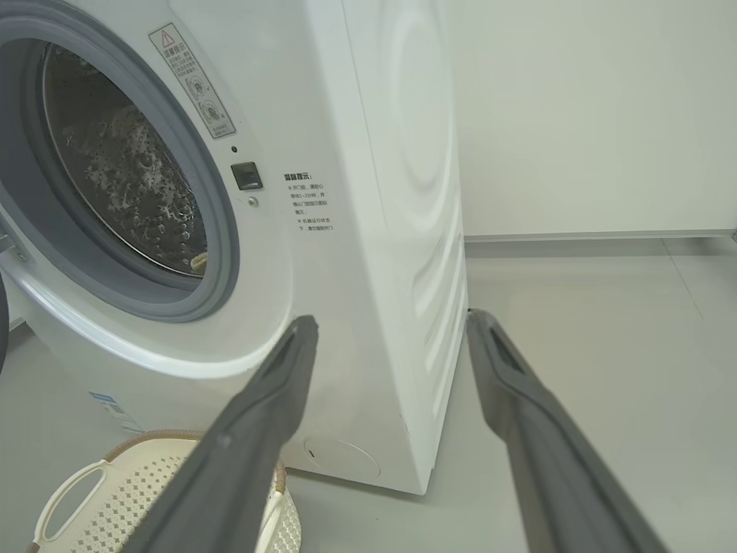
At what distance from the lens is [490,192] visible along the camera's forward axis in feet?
2.900

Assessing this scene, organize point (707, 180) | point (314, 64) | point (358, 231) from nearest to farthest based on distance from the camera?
point (314, 64)
point (358, 231)
point (707, 180)

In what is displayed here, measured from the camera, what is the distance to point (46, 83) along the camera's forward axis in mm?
435

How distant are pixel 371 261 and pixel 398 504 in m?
0.396

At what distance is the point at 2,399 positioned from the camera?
93.5 cm

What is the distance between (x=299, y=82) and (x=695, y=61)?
2.653 feet

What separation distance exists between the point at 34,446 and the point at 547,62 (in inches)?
50.32

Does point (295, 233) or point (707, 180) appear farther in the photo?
point (707, 180)

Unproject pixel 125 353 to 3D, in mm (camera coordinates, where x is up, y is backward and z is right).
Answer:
(-105, -534, -331)

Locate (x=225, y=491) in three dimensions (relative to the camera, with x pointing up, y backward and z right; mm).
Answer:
(-35, -63, -23)

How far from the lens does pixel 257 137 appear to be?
0.268 metres

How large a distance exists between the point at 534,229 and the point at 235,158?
79.1cm

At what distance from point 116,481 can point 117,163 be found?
45.2 centimetres

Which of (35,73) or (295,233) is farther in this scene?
(35,73)

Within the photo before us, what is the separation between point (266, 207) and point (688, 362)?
0.722 metres

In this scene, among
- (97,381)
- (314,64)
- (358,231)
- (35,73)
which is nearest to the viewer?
(314,64)

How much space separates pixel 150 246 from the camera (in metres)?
0.559

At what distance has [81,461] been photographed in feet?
2.362

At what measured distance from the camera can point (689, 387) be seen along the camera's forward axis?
22.25 inches

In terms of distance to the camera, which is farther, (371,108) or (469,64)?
(469,64)

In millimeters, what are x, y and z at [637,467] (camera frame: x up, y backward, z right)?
(-261, -485, 367)

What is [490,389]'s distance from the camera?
0.293 ft

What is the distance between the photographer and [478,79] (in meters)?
0.758
